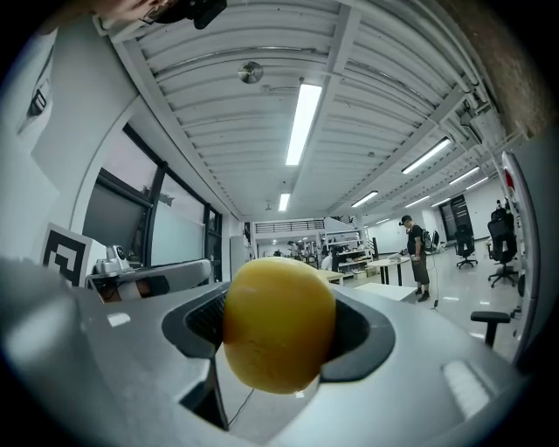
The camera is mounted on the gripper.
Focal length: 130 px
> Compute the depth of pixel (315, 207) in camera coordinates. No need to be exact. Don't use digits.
four hundred fifty-seven centimetres
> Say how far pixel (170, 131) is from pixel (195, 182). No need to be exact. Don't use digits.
one hundred seven centimetres
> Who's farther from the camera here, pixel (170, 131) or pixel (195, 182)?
pixel (195, 182)
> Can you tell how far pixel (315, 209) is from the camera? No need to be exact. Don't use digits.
four hundred sixty-eight centimetres
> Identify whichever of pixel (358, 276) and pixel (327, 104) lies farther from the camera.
pixel (358, 276)
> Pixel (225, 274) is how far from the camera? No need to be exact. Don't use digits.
three hundred twenty-three centimetres
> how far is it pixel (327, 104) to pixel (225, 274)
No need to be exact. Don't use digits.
three hundred ninety centimetres
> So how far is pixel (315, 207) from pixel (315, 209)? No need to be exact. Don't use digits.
thirteen centimetres
